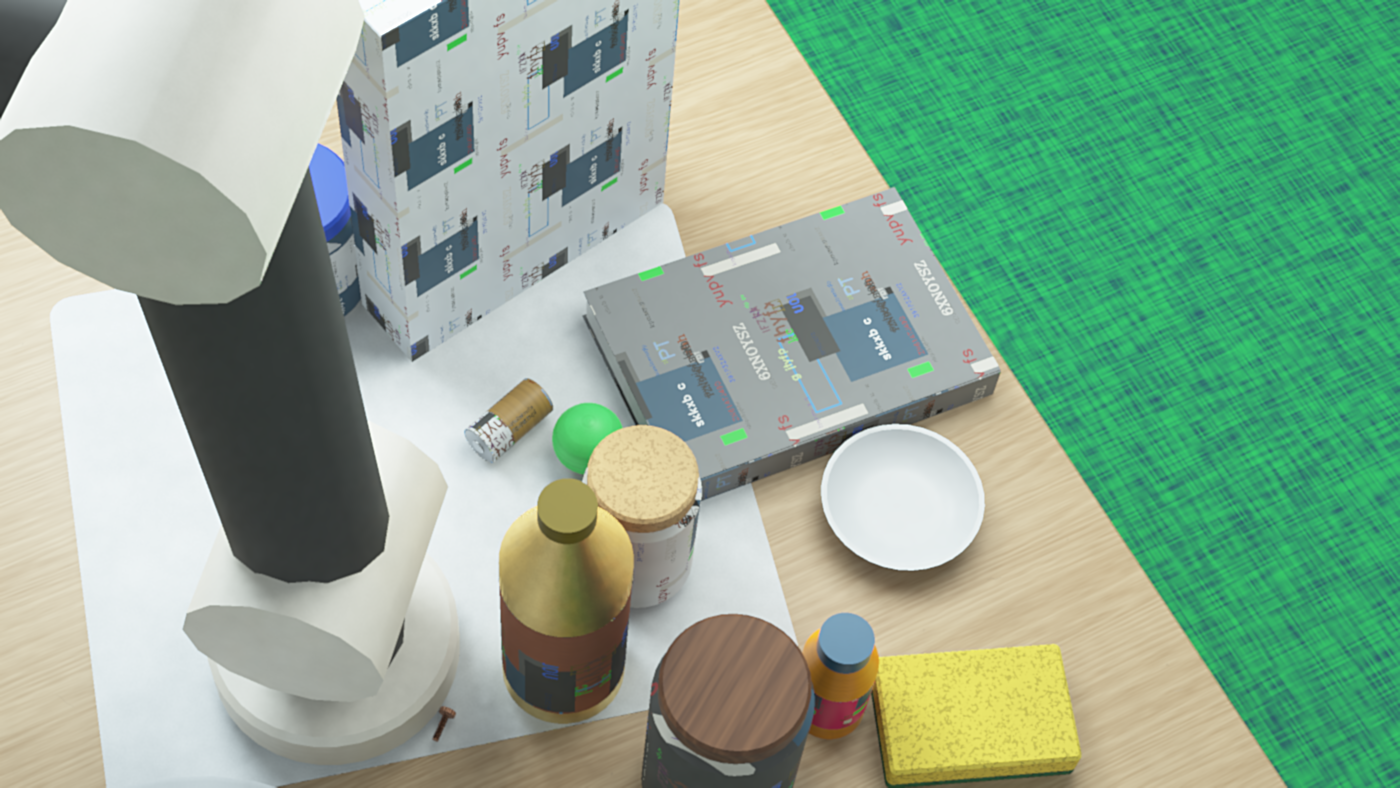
At what distance from the camera does the battery at x=508, y=420 appear? Use m.
1.3 m.
Please tell me the depth of pixel x=450, y=573 as seen from the camera. Use m.
1.3 m.
Depth of the jar at x=650, y=505 from the viewer? Use m.
1.2 m.
Estimate the distance from the camera to pixel x=700, y=418. Use m.
1.3 m.
distance camera pixel x=917, y=664
Use m.
1.2 m.
